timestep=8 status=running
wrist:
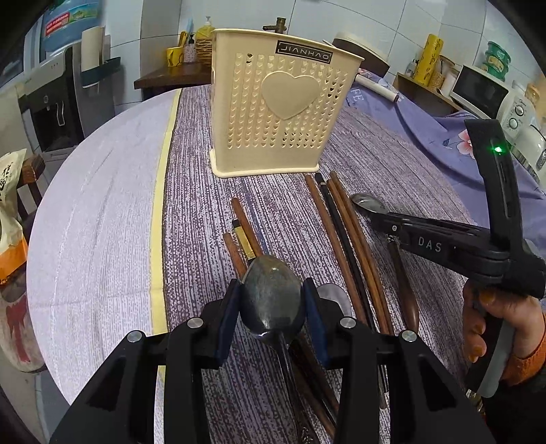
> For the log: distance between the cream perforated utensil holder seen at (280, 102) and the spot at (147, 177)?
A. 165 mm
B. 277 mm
A
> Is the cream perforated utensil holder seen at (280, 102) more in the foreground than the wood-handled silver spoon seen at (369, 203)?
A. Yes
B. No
A
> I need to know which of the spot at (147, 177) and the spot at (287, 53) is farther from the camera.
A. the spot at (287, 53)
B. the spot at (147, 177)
B
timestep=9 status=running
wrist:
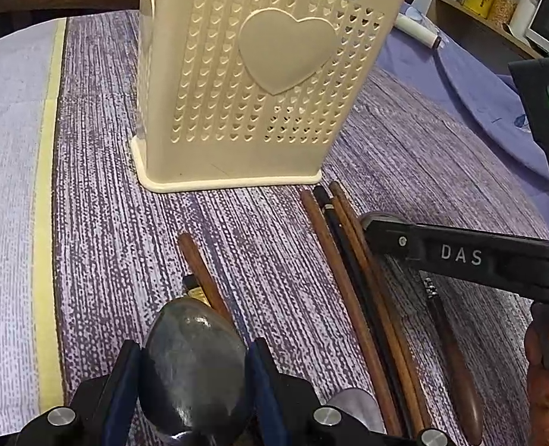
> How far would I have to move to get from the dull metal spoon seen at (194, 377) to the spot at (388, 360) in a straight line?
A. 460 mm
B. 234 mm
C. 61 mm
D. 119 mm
D
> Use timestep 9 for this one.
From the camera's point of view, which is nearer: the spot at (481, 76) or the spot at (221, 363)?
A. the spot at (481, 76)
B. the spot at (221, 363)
B
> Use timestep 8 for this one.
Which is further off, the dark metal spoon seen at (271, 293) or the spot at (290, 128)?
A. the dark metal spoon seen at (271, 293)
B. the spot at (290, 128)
B
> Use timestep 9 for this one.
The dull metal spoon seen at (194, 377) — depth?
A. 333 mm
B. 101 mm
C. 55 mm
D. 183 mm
B
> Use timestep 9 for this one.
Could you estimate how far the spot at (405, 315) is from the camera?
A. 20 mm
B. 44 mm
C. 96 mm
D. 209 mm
D
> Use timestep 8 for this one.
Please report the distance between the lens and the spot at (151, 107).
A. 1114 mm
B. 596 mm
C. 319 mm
C
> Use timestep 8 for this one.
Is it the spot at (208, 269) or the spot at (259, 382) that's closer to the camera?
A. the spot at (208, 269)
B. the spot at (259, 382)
B
